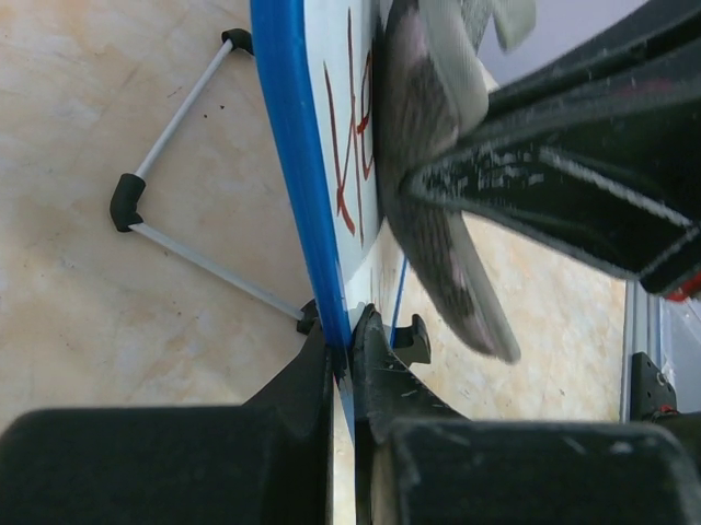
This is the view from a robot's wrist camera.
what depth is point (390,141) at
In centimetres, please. Depth: 12.6 centimetres.
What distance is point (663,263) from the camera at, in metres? About 0.139 metres.
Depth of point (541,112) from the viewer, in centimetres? The camera is 12.1 centimetres from point (541,112).
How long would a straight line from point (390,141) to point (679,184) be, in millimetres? Approximately 82 millimetres.
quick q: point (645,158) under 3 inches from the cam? no
